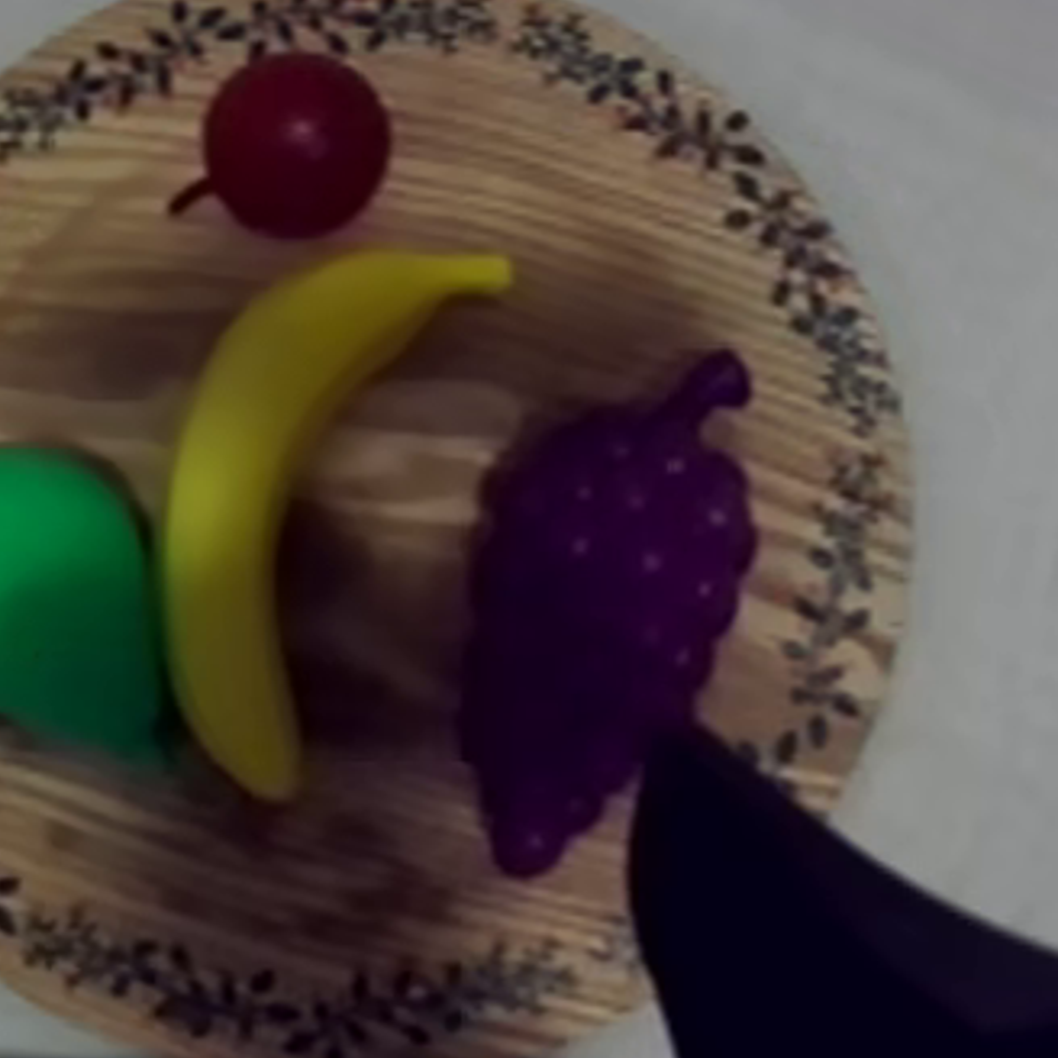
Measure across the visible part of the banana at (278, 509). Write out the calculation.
True size ≈ 12.5 cm
Endpoints: (190, 722), (387, 252)
Apparent size = √((387 - 190)² + (722 - 252)²) = 510 px
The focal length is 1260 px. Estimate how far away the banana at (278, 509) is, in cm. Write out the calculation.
Depth = focal length × true size / apparent size = 1260 × 12.5 / 510 = 30.9 cm
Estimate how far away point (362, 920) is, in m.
0.316
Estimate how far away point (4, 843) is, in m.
0.322
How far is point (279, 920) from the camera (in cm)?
31.8
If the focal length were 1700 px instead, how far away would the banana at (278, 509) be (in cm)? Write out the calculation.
Depth = focal length × true size / apparent size = 1700 × 12.5 / 510 = 41.7 cm
